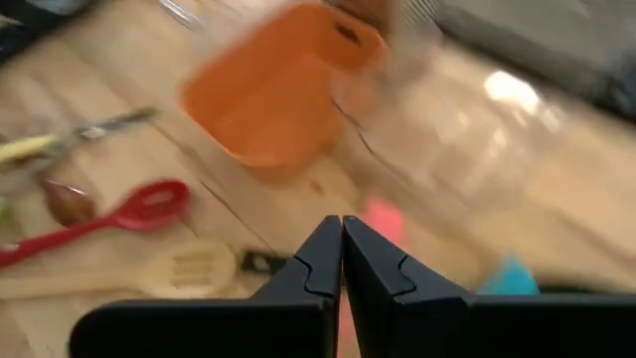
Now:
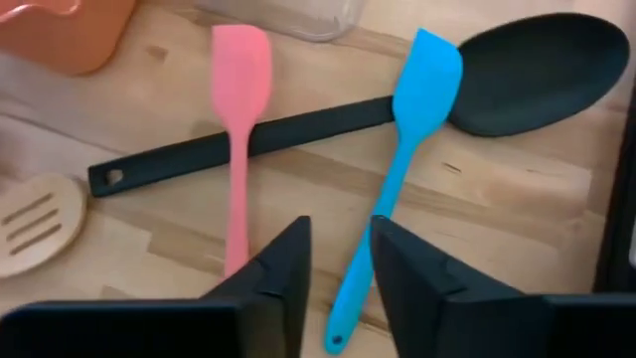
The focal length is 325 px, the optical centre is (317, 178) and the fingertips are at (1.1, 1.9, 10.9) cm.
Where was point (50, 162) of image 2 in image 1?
[220, 232]
